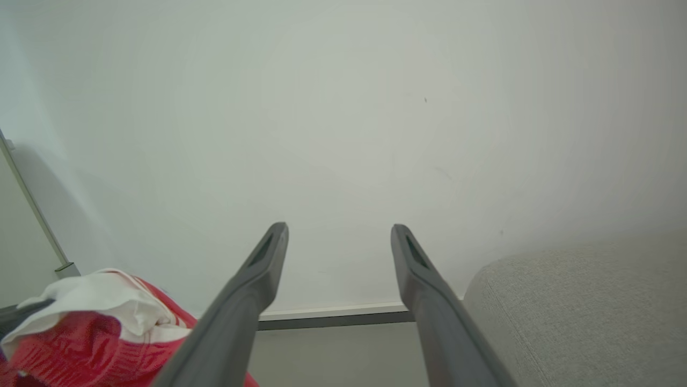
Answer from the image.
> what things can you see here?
a pale wall with a dark strip along its base, a grey floor, red and white fabric, a grey upholstered piece, a flat pale panel at the left edge and two gripper fingers.
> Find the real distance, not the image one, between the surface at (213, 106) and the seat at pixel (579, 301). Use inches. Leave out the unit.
30.1
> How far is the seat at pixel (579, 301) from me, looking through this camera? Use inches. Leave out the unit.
11.4
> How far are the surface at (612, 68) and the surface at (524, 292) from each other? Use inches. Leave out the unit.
20.3
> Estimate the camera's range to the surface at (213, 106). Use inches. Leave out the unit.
24.6
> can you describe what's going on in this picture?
the camera faces a mostly bare, pale wall, with two grey gripper fingers reaching up from the bottom. a bunched red and white cloth sits in the lower left, and something covered in grey fabric fills the lower right. a dark strip runs along the base of the wall.
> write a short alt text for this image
a gripper's two fingers in front of a plain wall, with red and white cloth on the left and grey upholstery on the right.
